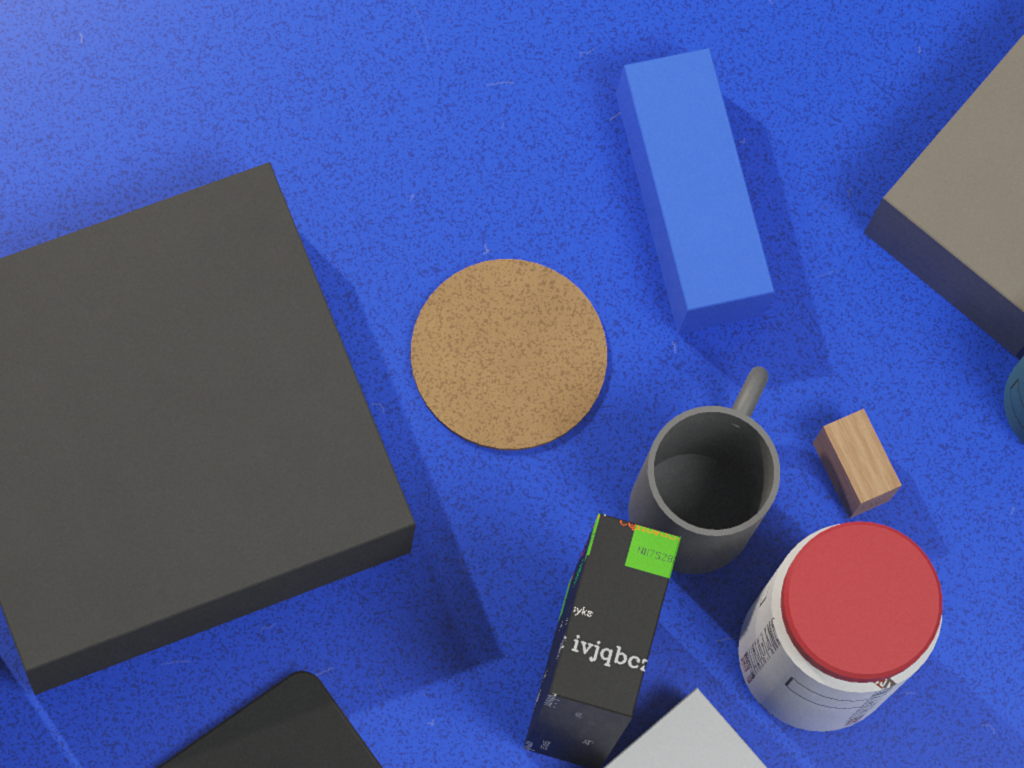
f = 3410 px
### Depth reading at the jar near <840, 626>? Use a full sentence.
Seen from the camera, the jar near <840, 626> lies at a depth of 5.2 ft.

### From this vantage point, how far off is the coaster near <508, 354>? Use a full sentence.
The distance from the camera to the coaster near <508, 354> is 5.8 ft.

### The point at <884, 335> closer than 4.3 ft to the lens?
no

